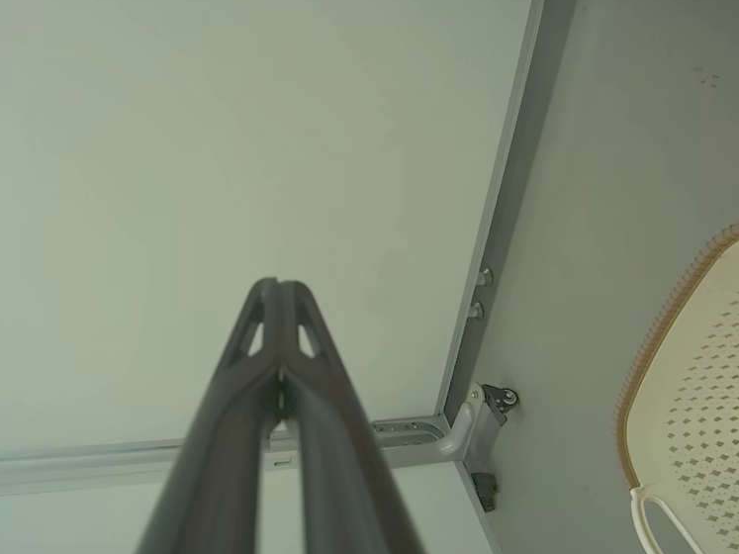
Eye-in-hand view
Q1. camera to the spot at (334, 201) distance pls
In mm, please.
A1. roughly 808 millimetres

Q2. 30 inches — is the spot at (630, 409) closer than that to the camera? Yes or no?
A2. yes

